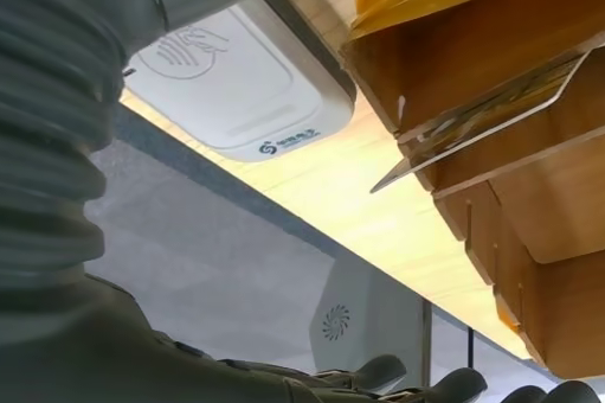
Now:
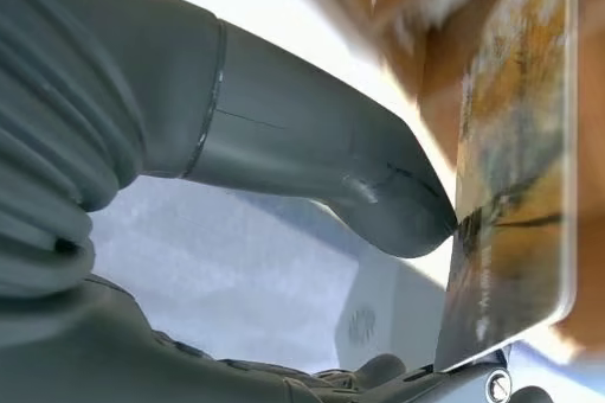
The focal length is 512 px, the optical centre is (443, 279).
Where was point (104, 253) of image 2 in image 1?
hidden
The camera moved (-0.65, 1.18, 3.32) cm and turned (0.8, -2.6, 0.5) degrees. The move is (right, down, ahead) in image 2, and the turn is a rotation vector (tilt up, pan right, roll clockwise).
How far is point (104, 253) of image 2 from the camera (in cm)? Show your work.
In image 1: hidden, so can't triangulate
Estimated depth ~ 196.9 cm
